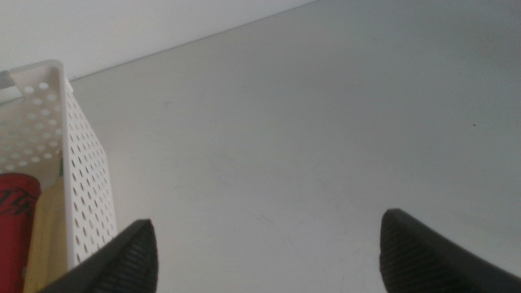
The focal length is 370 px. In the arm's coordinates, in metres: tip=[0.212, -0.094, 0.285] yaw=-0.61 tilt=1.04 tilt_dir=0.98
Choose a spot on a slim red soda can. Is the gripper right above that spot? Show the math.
Slim red soda can: at (16, 220)
Going straight down, the gripper lands: below the picture
Gap right in the picture ≈ -0.256 m
Gap up in the picture ≈ 0.126 m
Picture right, in the arm's axes = (cos(yaw), sin(yaw)) = (cos(-0.61), sin(-0.61)) = (0.820, -0.573)
Picture up, in the arm's axes = (-sin(yaw), cos(yaw)) = (0.573, 0.820)
Move = gap right · picture right + gap up · picture up = -0.256 · (0.820, -0.573) + 0.126 · (0.573, 0.820) = (-0.138, 0.250) m
New position = tip + move = (0.212, -0.094) + (-0.138, 0.250) = (0.074, 0.156) m
Distance to move = √((-0.138)² + 0.250²) = 0.286 m
Lined up (within 0.02 m)? 0.286 ≥ 0.02, so no
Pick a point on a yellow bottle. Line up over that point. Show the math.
Yellow bottle: at (49, 243)
Going straight down, the gripper lands: below the picture
Gap right in the picture ≈ -0.201 m
Gap up in the picture ≈ 0.092 m
Picture right, in the arm's axes = (cos(yaw), sin(yaw)) = (cos(-0.61), sin(-0.61)) = (0.820, -0.573)
Picture up, in the arm's axes = (-sin(yaw), cos(yaw)) = (0.573, 0.820)
Move = gap right · picture right + gap up · picture up = -0.201 · (0.820, -0.573) + 0.092 · (0.573, 0.820) = (-0.112, 0.191) m
New position = tip + move = (0.212, -0.094) + (-0.112, 0.191) = (0.100, 0.097) m
Distance to move = √((-0.112)² + 0.191²) = 0.221 m
Lined up before moving (within 0.02 m)? 0.221 ≥ 0.02, so no
